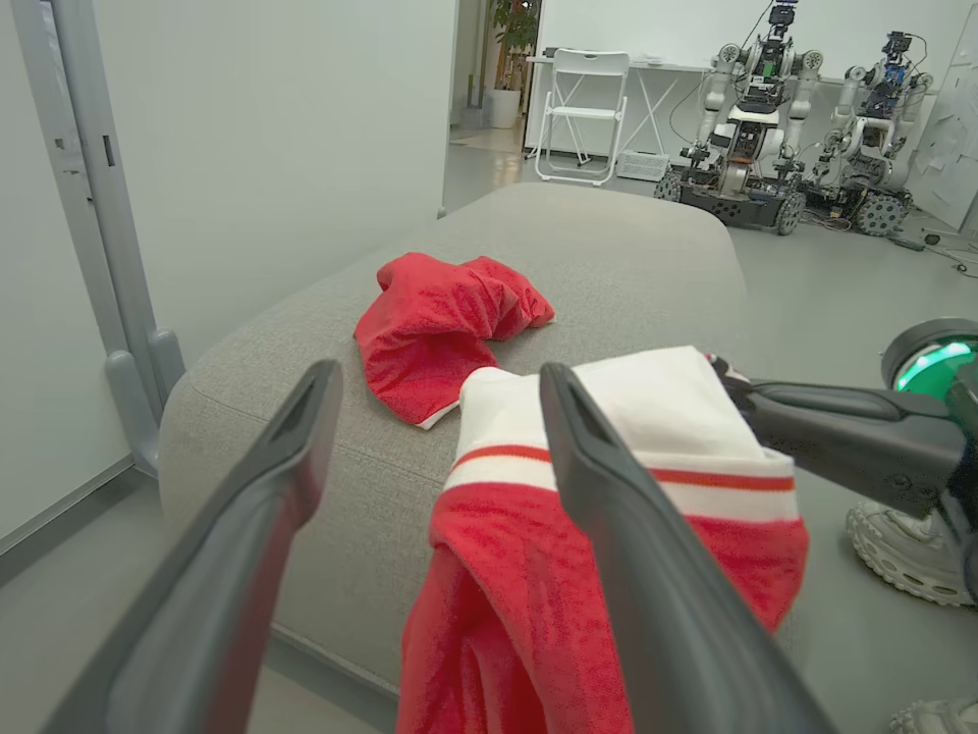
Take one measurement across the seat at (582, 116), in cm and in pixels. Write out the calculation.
Actual span ≈ 48.5 cm
Opposite edges: (543, 109), (621, 123)
Span in the image = √((621 - 543)² + (123 - 109)²) = 79 px
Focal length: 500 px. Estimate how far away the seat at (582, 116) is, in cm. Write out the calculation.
Distance = focal length · actual span / span in the image = 500 · 48.5 / 79 = 307.0 cm
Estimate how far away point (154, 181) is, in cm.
61.6
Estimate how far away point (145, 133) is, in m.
0.587
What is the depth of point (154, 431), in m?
0.690
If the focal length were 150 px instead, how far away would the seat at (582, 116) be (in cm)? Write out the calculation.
Distance = focal length · actual span / span in the image = 150 · 48.5 / 79 = 92.1 cm
